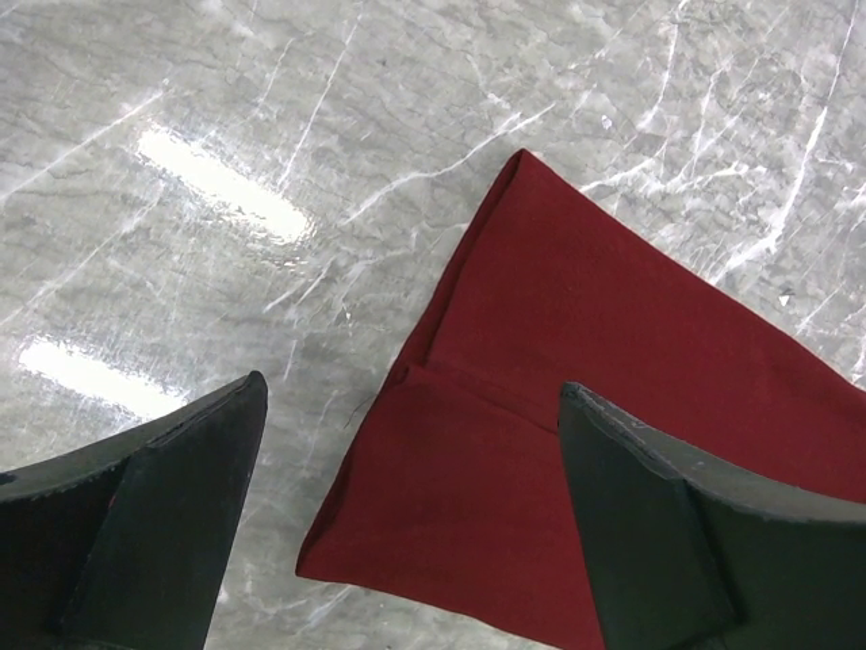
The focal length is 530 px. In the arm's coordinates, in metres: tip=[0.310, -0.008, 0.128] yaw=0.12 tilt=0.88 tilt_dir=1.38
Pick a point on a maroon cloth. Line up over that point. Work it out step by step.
Maroon cloth: pixel (447, 511)
Going straight down, the gripper lands at: (337, 350)
Offset right in the image: about 0.058 m
Offset up in the image: about -0.087 m
Image right, in the arm's axes = (cos(yaw), sin(yaw)) = (cos(0.12), sin(0.12)) = (0.993, 0.120)
Image up, in the arm's axes = (-sin(yaw), cos(yaw)) = (-0.120, 0.993)
Move = offset right * image right + offset up * image up = 0.058 * (0.993, 0.120) + (-0.087) * (-0.120, 0.993) = (0.068, -0.079) m
Goal = tip + move = (0.310, -0.008) + (0.068, -0.079) = (0.378, -0.087) m
Distance to move = sqrt(0.068^2 + (-0.079)^2) = 0.104 m
Lined up to begin with (within 0.02 m)? 0.104 >= 0.02, so no
